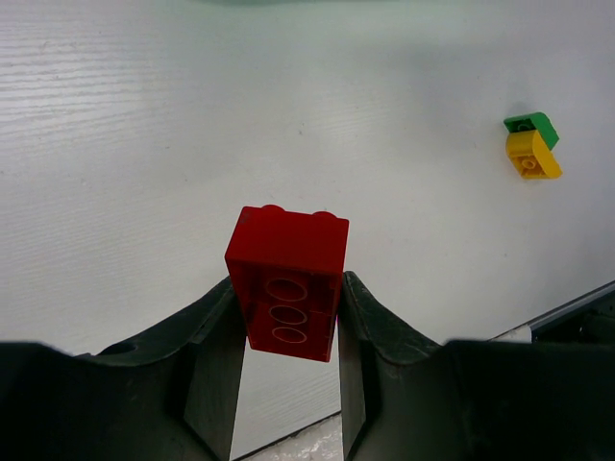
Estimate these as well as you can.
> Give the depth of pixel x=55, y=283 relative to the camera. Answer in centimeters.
25.6 centimeters
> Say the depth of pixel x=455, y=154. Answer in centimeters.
37.8 centimeters
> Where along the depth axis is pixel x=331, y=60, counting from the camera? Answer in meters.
0.315 meters
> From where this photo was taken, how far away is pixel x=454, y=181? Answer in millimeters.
382 millimeters
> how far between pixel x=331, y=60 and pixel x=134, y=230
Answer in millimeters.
210 millimeters
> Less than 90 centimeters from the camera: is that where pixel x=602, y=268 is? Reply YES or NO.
YES
